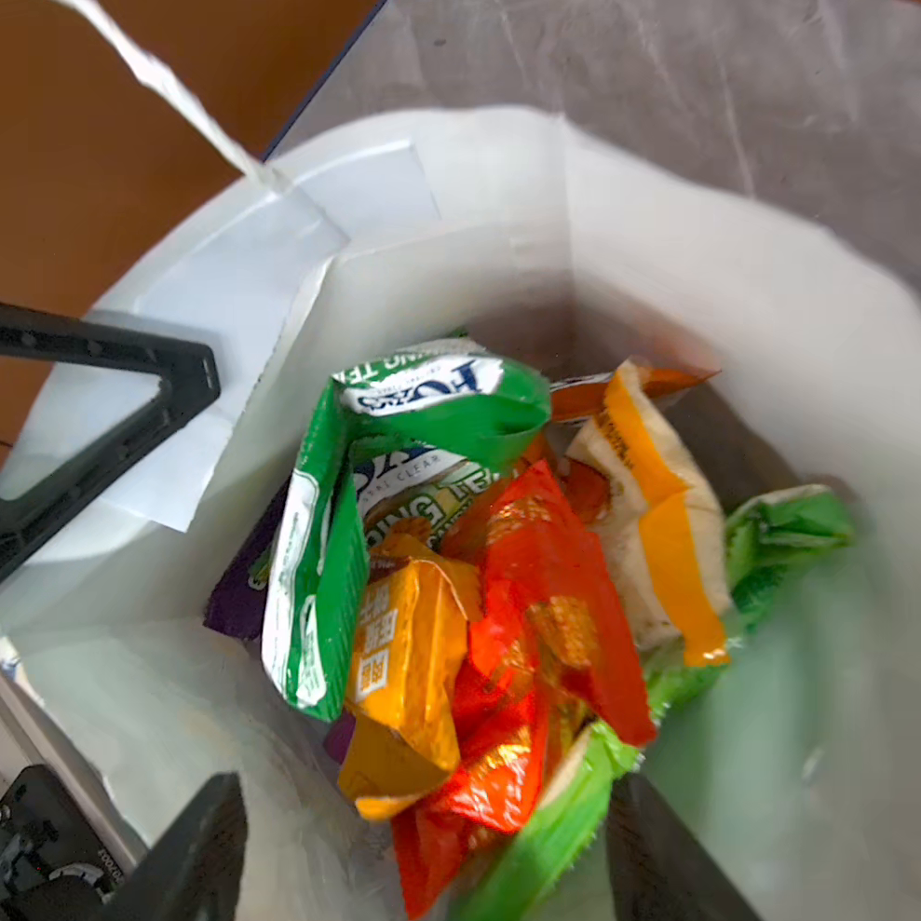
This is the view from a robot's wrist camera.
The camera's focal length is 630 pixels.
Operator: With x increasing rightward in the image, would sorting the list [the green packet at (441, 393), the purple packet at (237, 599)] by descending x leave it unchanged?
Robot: yes
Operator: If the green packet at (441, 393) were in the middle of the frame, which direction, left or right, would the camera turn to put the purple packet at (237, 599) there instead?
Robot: left
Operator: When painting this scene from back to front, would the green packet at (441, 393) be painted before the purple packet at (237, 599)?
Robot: no
